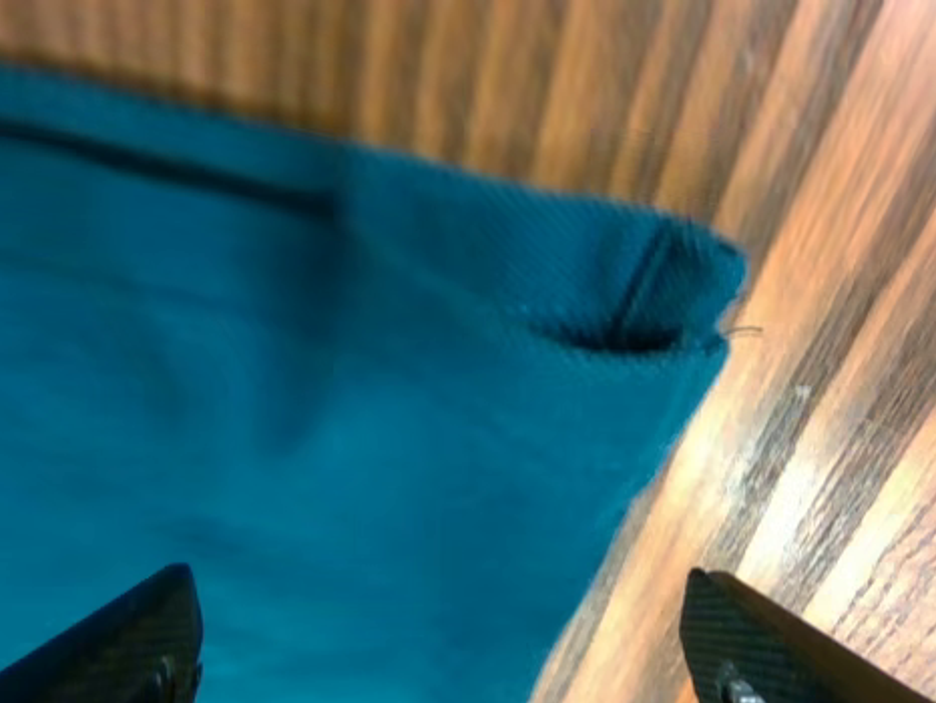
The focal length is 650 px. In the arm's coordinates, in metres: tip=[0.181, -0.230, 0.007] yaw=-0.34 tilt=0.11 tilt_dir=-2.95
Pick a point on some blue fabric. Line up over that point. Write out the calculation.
Blue fabric: pixel (272, 354)
Where the gripper would land: (467, 507)
Offset right in the picture ≈ -0.032 m
Offset up in the picture ≈ 0.028 m
Picture right, in the arm's axes = (cos(yaw), sin(yaw)) = (cos(-0.34), sin(-0.34)) = (0.943, -0.333)
Picture up, in the arm's axes = (-sin(yaw), cos(yaw)) = (0.333, 0.943)
Move = offset right * picture right + offset up * picture up = -0.032 * (0.943, -0.333) + 0.028 * (0.333, 0.943) = (-0.021, 0.037) m
Target = tip + move = (0.181, -0.230) + (-0.021, 0.037) = (0.160, -0.193) m
Length of the move = sqrt((-0.021)^2 + 0.037^2) = 0.043 m
Lined up already (within 0.02 m)? 0.043 >= 0.02, so no
